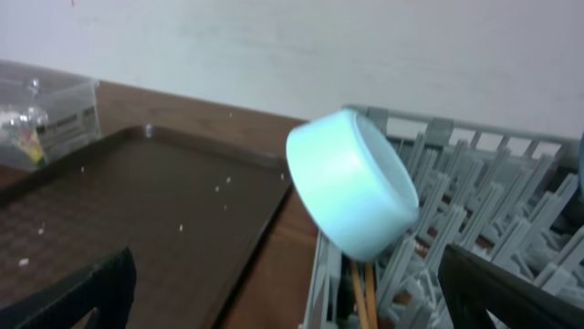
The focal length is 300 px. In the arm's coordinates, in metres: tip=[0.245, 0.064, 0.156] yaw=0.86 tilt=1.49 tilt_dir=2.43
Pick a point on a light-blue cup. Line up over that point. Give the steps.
Light-blue cup: at (351, 183)
Where the gripper would land: below the picture
Offset right in the picture: about 0.040 m
Offset up in the picture: about 0.091 m
Picture right, in the arm's axes = (cos(yaw), sin(yaw)) = (cos(0.86), sin(0.86)) = (0.652, 0.758)
Picture up, in the arm's axes = (-sin(yaw), cos(yaw)) = (-0.758, 0.652)
Move = offset right * picture right + offset up * picture up = 0.040 * (0.652, 0.758) + 0.091 * (-0.758, 0.652) = (-0.043, 0.090) m
Goal = tip + move = (0.245, 0.064) + (-0.043, 0.090) = (0.202, 0.154) m
Distance to move = sqrt((-0.043)^2 + 0.090^2) = 0.100 m
Lined up before the move (within 0.02 m)? 0.100 >= 0.02, so no
